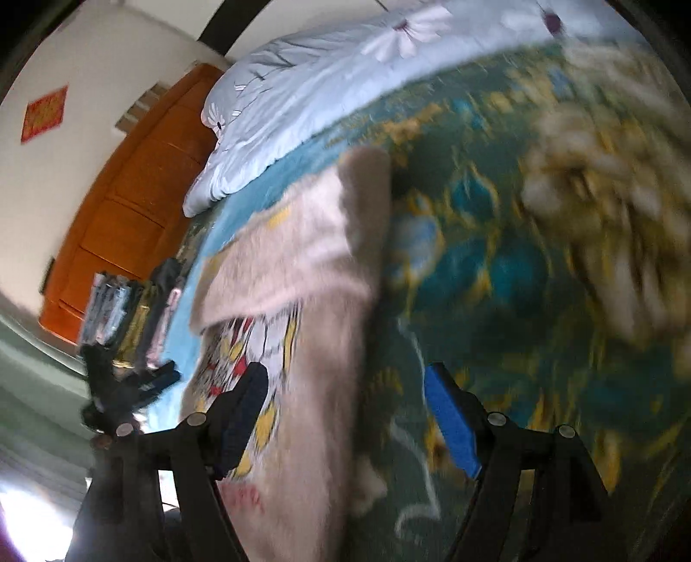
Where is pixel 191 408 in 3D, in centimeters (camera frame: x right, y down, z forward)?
(-18.5, 13.4, 26.4)

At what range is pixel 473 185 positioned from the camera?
0.515ft

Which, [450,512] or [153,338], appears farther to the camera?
[153,338]

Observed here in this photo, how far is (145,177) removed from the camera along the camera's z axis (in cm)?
88.9

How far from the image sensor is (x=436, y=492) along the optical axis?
0.098 meters

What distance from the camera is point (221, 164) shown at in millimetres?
679

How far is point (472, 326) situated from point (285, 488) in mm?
154

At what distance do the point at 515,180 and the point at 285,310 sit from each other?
0.672ft

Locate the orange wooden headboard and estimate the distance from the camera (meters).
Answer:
(130, 195), 0.849 meters

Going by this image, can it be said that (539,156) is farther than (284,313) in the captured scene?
No

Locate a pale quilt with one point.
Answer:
[302, 95]

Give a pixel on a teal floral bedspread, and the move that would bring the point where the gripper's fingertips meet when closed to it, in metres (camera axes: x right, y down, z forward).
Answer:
[497, 260], offset (0.083, -0.057, -0.001)

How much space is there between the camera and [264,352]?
0.221 metres

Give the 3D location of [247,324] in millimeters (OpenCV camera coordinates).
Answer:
(-101, 28, 261)

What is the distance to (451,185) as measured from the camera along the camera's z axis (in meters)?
0.172

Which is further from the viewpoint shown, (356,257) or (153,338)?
(153,338)

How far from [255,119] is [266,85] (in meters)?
0.140

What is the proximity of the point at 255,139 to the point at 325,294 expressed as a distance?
2.091ft

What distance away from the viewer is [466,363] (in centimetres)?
12.0

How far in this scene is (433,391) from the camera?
0.096 meters
